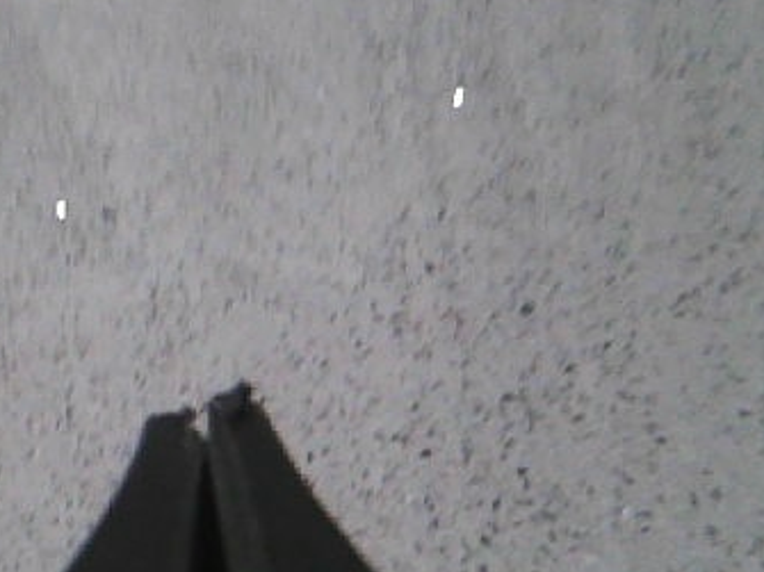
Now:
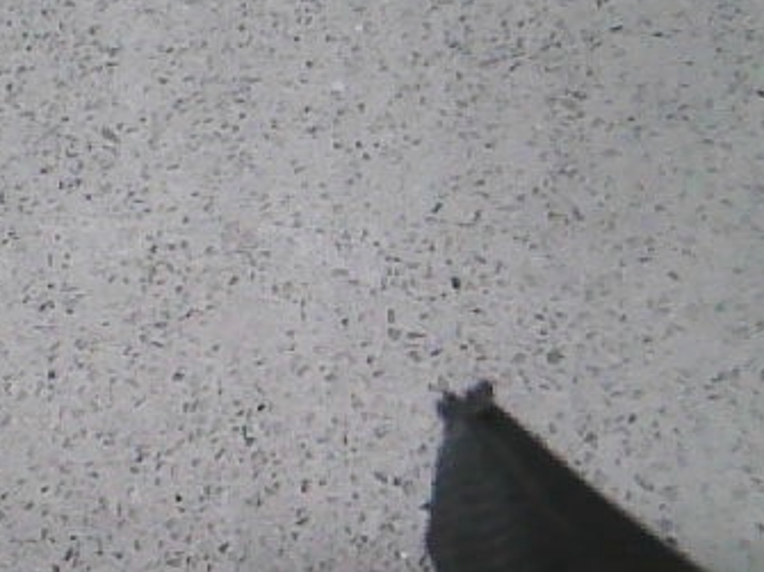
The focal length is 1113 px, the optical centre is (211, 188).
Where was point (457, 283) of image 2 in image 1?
[430, 268]
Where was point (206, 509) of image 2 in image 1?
hidden
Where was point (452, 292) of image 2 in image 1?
[427, 276]
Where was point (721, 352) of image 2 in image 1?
[677, 276]
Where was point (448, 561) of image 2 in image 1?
on the gripper
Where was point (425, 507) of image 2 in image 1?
[422, 452]
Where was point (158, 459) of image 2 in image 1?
hidden
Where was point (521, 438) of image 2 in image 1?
on the gripper
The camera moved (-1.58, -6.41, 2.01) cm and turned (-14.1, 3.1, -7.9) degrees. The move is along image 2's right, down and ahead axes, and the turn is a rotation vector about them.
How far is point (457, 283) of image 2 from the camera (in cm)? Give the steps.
Same point in image 1: (430, 268)
Lens distortion: small
Corrected for the turn = (430, 268) rotated by (14.1, -3.1, 7.9) degrees = (376, 19)
Disparity in y = 19 - 283 = -264 px
Pixels from centre = 19 - 188 = -169 px
Depth = (focal length · move down - pixels from centre · move ahead) / disparity = (1113 · (-6.41) - (-169) · 2.01) / (-264) = (-7134.33 - (-339.69)) / (-264) = -6794.64 / (-264) = 25.7 cm
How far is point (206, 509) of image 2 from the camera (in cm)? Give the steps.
Same point in image 1: hidden, so can't triangulate
Depth ≈ 23.7 cm
